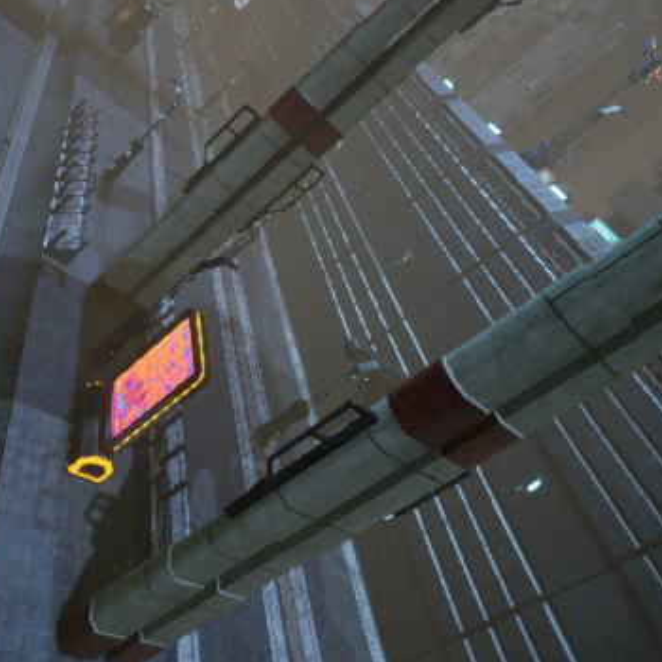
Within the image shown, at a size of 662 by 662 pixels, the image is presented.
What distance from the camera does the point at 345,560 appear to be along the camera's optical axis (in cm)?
2401

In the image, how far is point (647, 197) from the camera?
3650 cm

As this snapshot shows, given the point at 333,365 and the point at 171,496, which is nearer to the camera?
the point at 171,496

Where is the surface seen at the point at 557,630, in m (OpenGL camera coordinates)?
(6.26, -8.40, -19.64)

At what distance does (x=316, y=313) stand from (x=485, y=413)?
22.6m

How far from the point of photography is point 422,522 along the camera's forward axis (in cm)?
2364

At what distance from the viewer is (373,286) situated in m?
30.2

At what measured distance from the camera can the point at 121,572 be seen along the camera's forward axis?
15.4 m

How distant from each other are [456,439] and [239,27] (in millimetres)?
59207

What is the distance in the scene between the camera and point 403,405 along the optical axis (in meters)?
9.99

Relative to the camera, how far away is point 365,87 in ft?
55.8

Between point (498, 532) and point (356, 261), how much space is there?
14.9 metres

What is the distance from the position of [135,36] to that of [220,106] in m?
15.0

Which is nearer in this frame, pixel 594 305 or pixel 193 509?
pixel 594 305

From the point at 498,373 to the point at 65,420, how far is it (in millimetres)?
12278

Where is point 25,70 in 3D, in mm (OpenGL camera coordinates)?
(-15896, 13531, -28305)

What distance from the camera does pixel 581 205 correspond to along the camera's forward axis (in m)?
81.8

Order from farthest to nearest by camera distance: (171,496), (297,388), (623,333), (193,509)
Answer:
1. (297,388)
2. (193,509)
3. (171,496)
4. (623,333)

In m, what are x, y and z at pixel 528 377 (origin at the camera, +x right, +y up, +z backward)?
(2.87, -0.62, -9.70)

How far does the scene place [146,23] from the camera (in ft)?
117

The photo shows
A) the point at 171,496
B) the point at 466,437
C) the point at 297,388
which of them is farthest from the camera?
the point at 297,388

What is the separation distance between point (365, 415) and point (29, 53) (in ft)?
101
